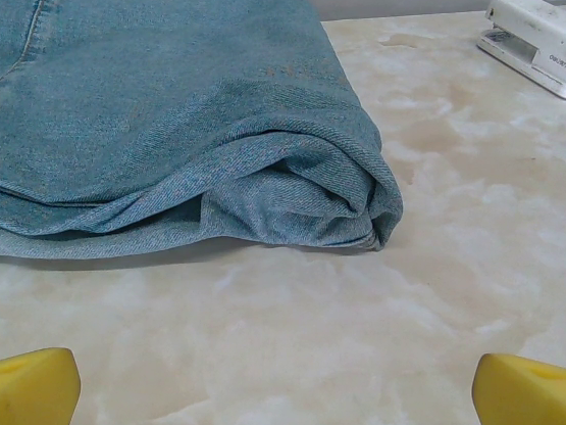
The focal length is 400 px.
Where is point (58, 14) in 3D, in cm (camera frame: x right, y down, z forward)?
(-17.7, -15.6, 31.3)

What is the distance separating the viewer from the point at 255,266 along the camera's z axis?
197 millimetres

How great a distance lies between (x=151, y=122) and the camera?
0.229m

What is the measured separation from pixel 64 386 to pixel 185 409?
0.073 metres

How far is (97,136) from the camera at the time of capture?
0.227 meters

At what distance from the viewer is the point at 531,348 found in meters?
0.160

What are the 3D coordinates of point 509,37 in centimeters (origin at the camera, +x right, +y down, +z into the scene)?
(17.7, -13.7, 32.0)

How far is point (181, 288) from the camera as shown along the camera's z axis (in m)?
0.190

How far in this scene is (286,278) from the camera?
0.190m

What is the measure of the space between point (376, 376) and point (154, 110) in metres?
0.189

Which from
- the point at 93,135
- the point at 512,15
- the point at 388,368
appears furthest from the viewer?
the point at 512,15

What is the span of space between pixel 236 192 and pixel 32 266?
4.66 inches

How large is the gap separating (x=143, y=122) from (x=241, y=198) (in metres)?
0.091

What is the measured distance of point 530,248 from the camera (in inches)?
7.69

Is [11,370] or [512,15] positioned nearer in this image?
[11,370]

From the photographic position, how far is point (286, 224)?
19.2 centimetres

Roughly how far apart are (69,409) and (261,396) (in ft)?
0.260

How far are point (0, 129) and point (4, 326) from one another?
11.5 centimetres

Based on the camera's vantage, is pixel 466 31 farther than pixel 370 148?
Yes

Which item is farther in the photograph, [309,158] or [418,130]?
[418,130]

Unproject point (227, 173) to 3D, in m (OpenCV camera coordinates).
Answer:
(-0.023, -0.017, 0.171)

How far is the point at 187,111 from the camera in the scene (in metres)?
0.230

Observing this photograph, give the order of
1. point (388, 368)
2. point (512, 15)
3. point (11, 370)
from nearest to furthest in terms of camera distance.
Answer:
point (11, 370) < point (388, 368) < point (512, 15)
